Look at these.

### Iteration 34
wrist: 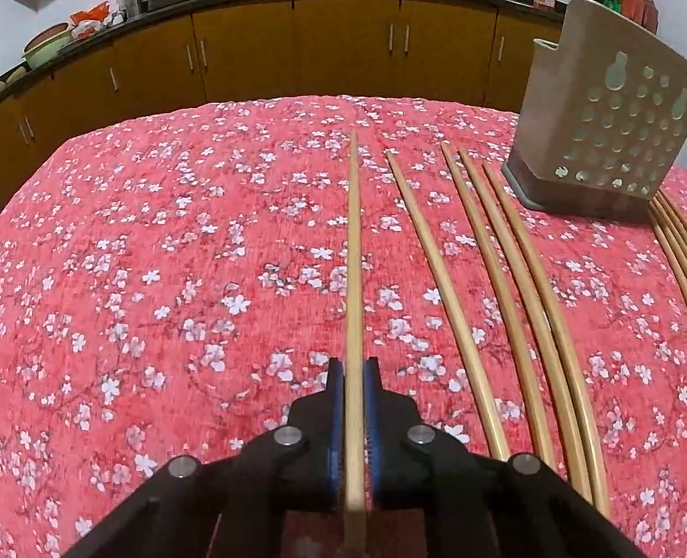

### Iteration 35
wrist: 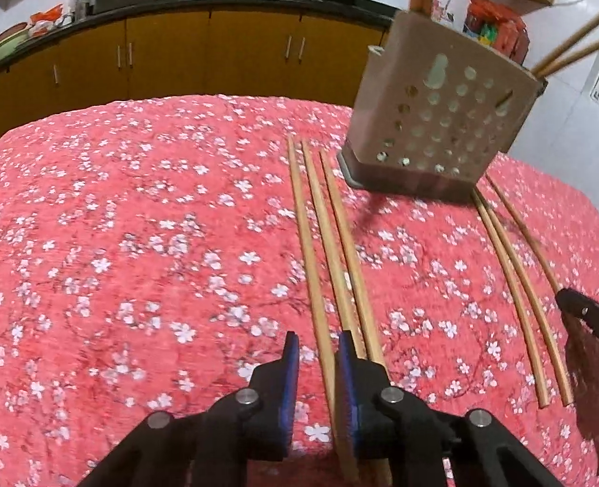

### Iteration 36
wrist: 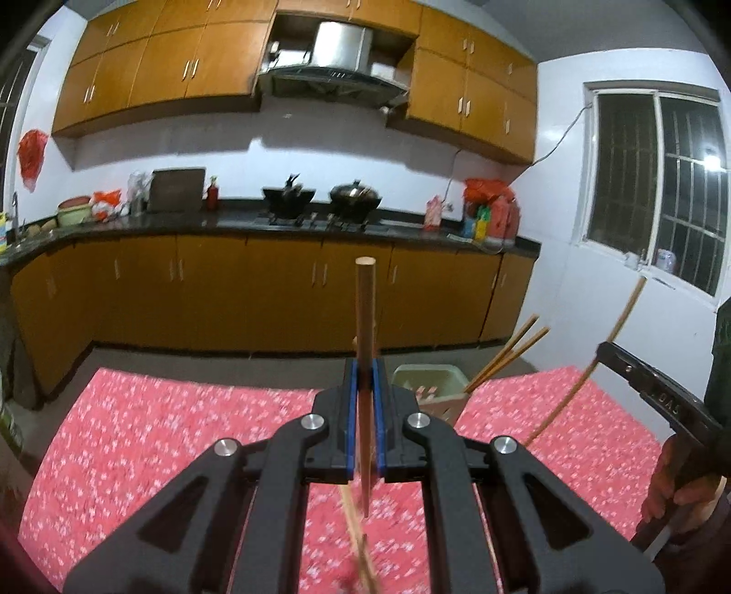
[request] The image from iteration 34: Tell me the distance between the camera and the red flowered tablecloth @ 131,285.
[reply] 159 mm
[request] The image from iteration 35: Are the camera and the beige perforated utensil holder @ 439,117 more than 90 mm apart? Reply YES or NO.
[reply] YES

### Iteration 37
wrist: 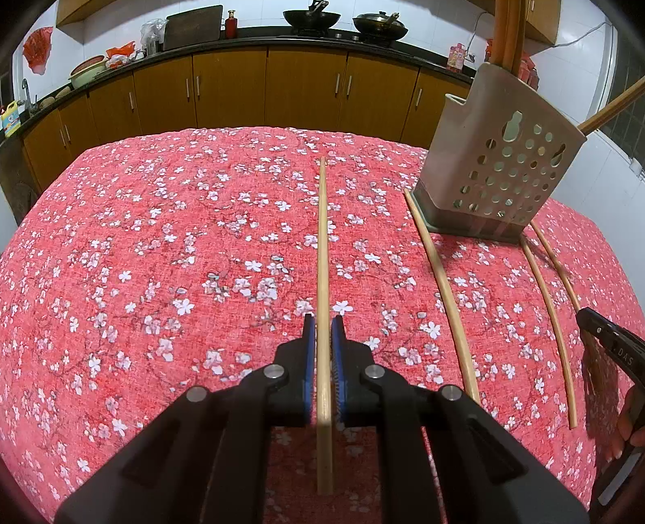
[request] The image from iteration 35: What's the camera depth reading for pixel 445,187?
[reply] 232 mm

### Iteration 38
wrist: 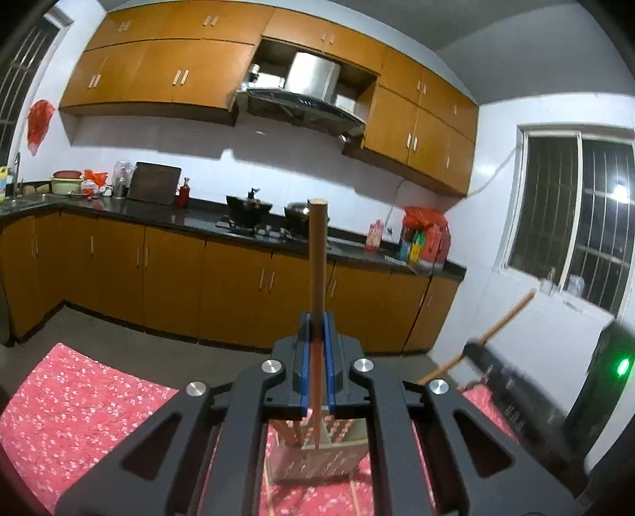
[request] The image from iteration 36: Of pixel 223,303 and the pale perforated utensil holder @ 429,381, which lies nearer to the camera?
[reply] the pale perforated utensil holder @ 429,381
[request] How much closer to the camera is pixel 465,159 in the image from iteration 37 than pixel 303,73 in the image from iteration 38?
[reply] 1173 mm
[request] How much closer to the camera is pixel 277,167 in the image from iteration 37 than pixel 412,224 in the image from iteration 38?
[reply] 1795 mm
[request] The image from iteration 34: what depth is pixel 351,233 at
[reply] 174 mm
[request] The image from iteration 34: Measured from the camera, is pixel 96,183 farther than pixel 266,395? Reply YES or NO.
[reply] YES
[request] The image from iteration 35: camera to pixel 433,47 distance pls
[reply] 135 mm
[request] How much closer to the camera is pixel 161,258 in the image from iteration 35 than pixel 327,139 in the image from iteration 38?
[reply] 1637 mm
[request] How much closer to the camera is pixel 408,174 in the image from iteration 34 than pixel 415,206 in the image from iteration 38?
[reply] 1926 mm
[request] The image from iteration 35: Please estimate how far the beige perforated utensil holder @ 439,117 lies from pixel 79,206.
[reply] 270 mm
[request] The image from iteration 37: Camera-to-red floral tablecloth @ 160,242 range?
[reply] 152 mm
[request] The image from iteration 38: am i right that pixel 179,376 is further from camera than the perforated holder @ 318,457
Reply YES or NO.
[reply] YES
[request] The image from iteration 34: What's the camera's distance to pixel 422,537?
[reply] 88 mm
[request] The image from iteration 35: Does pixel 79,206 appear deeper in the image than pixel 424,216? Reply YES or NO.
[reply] NO
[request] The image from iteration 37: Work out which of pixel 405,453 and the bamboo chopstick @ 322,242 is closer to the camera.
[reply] pixel 405,453
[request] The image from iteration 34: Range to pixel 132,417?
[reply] 113 mm
